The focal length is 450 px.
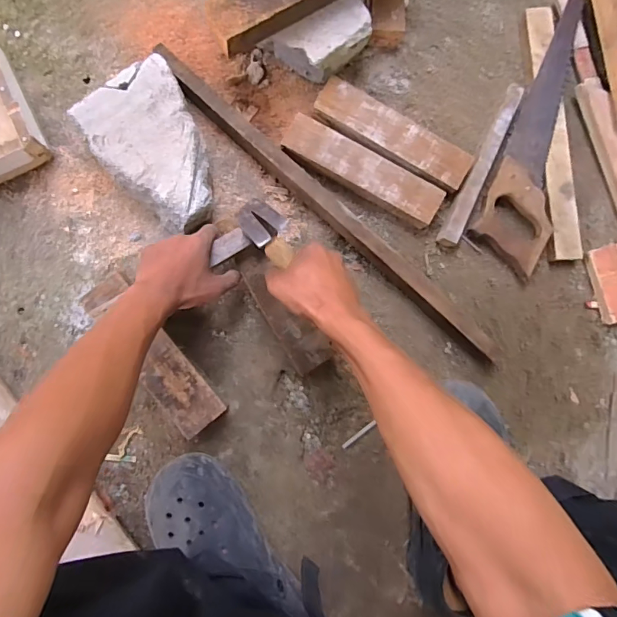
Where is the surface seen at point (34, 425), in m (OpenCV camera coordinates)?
(-0.163, 0.069, 0.255)

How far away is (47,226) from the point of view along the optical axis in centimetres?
56.9

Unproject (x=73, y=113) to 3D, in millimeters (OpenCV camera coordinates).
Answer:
(-284, -236, 504)

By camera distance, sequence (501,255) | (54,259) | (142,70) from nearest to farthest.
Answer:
(142,70) → (54,259) → (501,255)

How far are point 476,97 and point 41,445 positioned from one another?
2.217ft

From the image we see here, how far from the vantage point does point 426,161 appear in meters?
0.596

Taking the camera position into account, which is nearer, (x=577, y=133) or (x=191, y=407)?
(x=191, y=407)

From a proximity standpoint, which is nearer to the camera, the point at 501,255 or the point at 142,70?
the point at 142,70

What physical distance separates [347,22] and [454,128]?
20.7 cm

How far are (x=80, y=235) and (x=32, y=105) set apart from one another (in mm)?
193

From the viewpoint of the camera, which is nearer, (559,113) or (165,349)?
(165,349)

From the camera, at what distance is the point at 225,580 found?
465 mm

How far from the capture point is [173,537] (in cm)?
51.7

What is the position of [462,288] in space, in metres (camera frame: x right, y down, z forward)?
(0.207, -0.029, 0.627)

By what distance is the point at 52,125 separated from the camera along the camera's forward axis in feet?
1.878

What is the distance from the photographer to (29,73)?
0.571m

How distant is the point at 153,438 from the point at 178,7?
23.73 inches

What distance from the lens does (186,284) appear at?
47.2cm

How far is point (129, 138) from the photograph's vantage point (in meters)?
0.511

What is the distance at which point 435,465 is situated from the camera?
319 mm

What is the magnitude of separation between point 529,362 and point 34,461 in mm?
597

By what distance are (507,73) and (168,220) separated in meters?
0.523

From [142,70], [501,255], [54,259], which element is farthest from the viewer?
[501,255]
